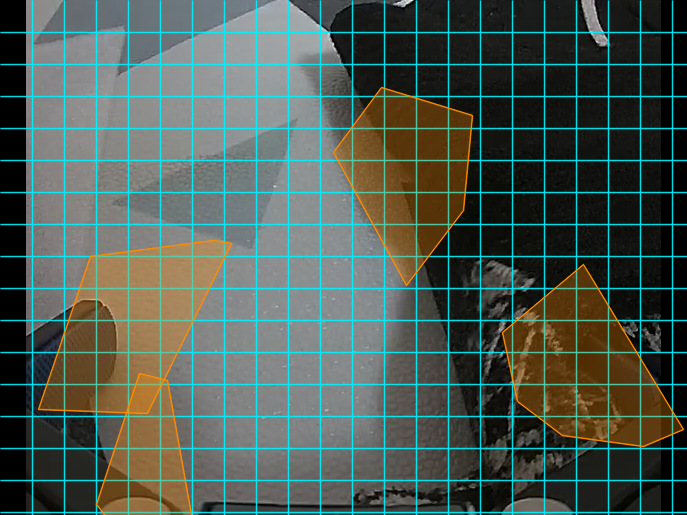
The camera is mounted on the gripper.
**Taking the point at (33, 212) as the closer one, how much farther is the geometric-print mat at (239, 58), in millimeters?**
59 millimeters

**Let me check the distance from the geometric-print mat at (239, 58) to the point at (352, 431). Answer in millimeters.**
154 millimeters

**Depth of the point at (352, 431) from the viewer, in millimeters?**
146 millimeters

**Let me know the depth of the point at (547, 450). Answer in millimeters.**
107 millimeters

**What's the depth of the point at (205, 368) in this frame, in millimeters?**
155 millimeters

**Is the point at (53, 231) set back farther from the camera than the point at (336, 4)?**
no

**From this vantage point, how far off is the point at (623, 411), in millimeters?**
108 millimeters

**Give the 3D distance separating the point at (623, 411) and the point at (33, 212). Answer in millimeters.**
162 millimeters

